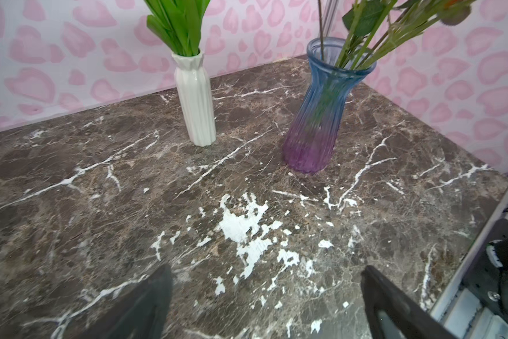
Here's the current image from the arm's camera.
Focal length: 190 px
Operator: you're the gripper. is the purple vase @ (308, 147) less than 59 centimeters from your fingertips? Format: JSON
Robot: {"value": true}
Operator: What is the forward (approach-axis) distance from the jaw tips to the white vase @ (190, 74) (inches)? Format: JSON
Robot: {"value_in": 11.4}
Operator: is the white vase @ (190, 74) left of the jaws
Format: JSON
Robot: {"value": true}
